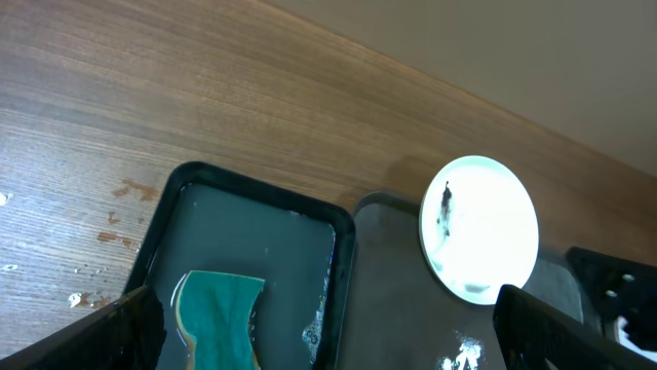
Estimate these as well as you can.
- When the green sponge is the comparison point, does the wet white plate at x=477, y=231 sit farther from the camera or closer to it?
- Farther.
- Given that the wet white plate at x=477, y=231 won't move, must the green sponge go left or right to reach it?
- Right.
- Lateral alignment with the narrow black tray at x=236, y=225: which direction should the gripper move?
- Left.
